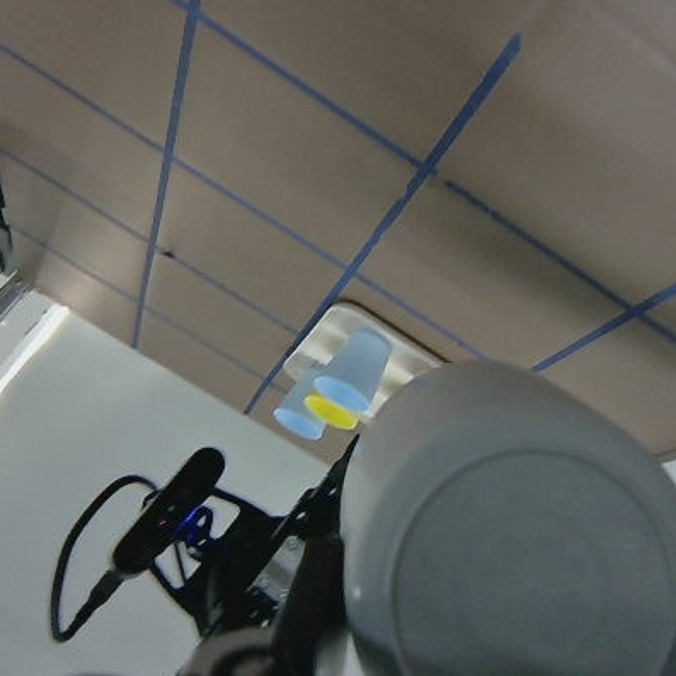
Find the true width of the light blue cup near <349, 380>. Give it in centimetres. Leave out the unit. 6.3
Where along the depth axis is the light blue cup near <349, 380>, counting from the camera, in centimetres? Leave out the unit. 95.9
Please estimate the real-world length of the light blue cup near <349, 380>, taking its longest visible dimension. Give it in centimetres. Leave out the unit. 10.0
